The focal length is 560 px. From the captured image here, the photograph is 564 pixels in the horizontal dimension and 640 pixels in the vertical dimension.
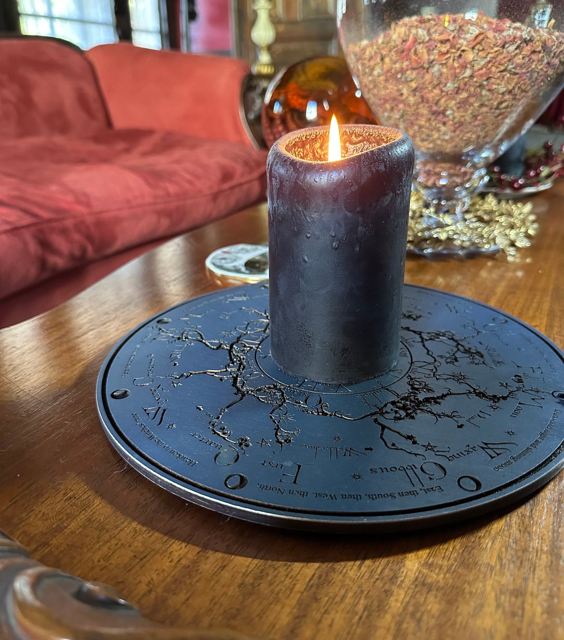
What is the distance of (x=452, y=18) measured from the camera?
2.29ft

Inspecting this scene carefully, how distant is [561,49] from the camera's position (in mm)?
718

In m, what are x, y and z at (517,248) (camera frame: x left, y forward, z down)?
(-0.34, 0.81, -0.10)

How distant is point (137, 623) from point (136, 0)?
4355mm

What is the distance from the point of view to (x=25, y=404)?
0.45m

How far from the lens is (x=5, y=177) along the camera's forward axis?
50.8 inches

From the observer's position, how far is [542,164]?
1.09 m

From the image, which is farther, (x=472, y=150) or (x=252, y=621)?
(x=472, y=150)

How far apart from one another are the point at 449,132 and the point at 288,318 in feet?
1.53

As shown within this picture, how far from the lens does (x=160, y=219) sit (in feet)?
4.46

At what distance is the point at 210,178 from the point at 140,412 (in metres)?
1.21

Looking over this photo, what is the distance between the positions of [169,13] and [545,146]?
3.75 m

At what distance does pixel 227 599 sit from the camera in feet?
0.91

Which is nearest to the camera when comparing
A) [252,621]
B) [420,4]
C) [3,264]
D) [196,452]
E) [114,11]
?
[252,621]

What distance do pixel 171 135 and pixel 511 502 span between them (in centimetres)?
179

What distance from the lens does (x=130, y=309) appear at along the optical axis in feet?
2.01

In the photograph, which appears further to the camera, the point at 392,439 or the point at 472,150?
the point at 472,150

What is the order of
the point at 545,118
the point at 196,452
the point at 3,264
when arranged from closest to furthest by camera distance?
the point at 196,452
the point at 3,264
the point at 545,118

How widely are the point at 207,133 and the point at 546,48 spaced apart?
142cm

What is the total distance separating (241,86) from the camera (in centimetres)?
184

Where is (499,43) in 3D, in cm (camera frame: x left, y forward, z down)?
(-26, 67, -33)

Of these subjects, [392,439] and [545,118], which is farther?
[545,118]

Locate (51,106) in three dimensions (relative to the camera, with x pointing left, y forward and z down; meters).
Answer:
(0.78, 1.90, -0.73)
